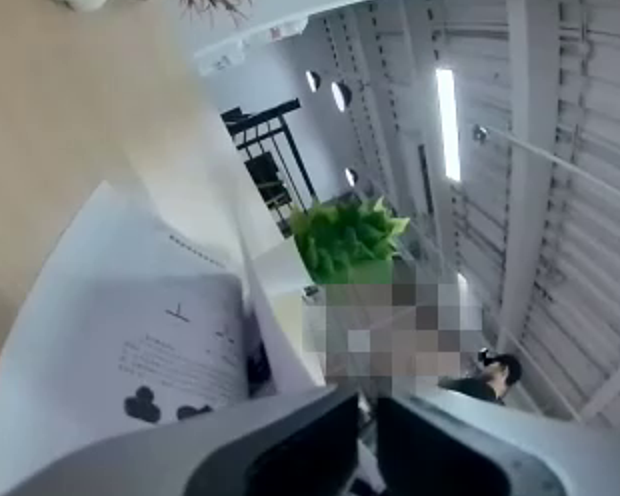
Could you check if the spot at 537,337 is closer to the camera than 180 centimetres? no
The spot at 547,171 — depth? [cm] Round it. approx. 205 centimetres
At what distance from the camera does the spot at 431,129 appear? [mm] approx. 3552 millimetres
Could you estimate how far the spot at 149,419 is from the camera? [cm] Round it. approx. 15 centimetres
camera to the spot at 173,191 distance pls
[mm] approx. 385 millimetres
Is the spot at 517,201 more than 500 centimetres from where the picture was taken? no
